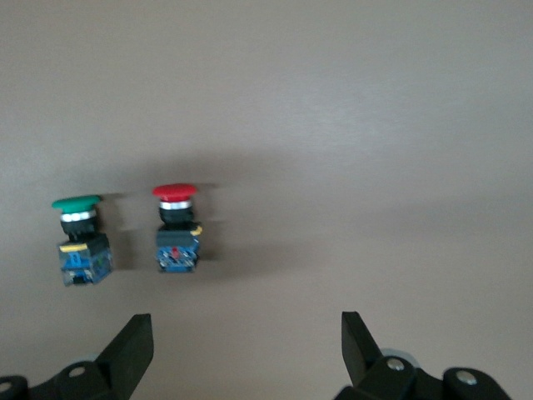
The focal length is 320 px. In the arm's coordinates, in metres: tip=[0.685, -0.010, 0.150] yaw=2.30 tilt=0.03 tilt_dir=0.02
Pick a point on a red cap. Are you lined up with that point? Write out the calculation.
Red cap: pixel (178, 192)
Where the gripper would land: (259, 239)
Offset right in the picture ≈ -0.071 m
Offset up in the picture ≈ 0.051 m
Picture right, in the arm's axes = (cos(yaw), sin(yaw)) = (cos(2.30), sin(2.30)) = (-0.666, 0.746)
Picture up, in the arm's axes = (-sin(yaw), cos(yaw)) = (-0.746, -0.666)
Move = offset right × picture right + offset up × picture up = -0.071 × (-0.666, 0.746) + 0.051 × (-0.746, -0.666) = (0.009, -0.087) m
Goal = tip + move = (0.685, -0.010) + (0.009, -0.087) = (0.694, -0.097) m
Length of the move = √(0.009² + (-0.087)²) = 0.087 m
Lined up (within 0.02 m)? 0.087 ≥ 0.02, so no
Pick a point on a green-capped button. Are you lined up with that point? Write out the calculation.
Green-capped button: pixel (84, 203)
Where the gripper would land: (259, 239)
Offset right in the picture ≈ -0.157 m
Offset up in the picture ≈ 0.041 m
Picture right, in the arm's axes = (cos(yaw), sin(yaw)) = (cos(2.30), sin(2.30)) = (-0.666, 0.746)
Picture up, in the arm's axes = (-sin(yaw), cos(yaw)) = (-0.746, -0.666)
Move = offset right × picture right + offset up × picture up = -0.157 × (-0.666, 0.746) + 0.041 × (-0.746, -0.666) = (0.074, -0.144) m
Goal = tip + move = (0.685, -0.010) + (0.074, -0.144) = (0.759, -0.154) m
Length of the move = √(0.074² + (-0.144)²) = 0.162 m
Lined up (within 0.02 m)? 0.162 ≥ 0.02, so no
